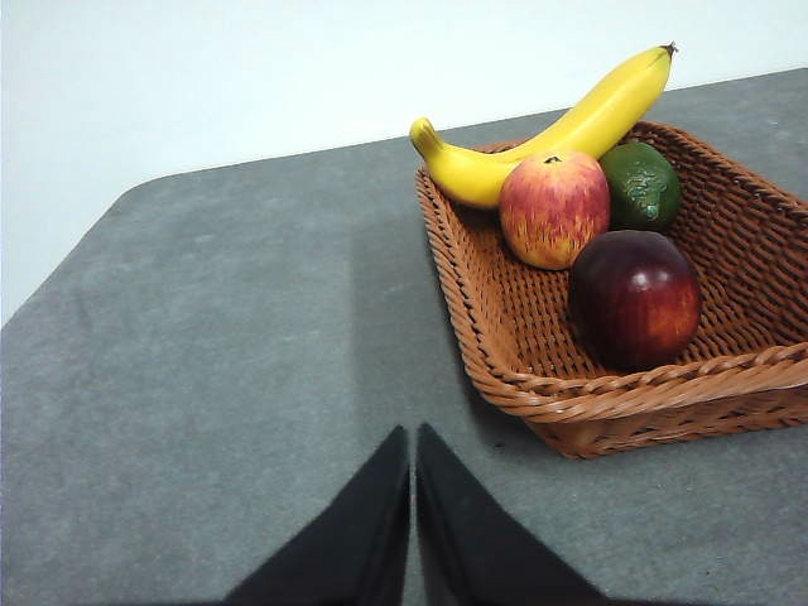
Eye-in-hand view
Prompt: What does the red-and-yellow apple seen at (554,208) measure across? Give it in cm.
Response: 6.8 cm

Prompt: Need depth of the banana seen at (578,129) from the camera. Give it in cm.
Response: 40.2 cm

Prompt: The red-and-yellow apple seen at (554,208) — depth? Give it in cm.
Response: 34.3 cm

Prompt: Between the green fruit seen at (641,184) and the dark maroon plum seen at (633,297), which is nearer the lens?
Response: The dark maroon plum

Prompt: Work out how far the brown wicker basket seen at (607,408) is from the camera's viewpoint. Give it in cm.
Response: 20.4 cm

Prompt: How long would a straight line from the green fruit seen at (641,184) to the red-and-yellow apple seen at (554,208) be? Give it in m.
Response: 0.069 m

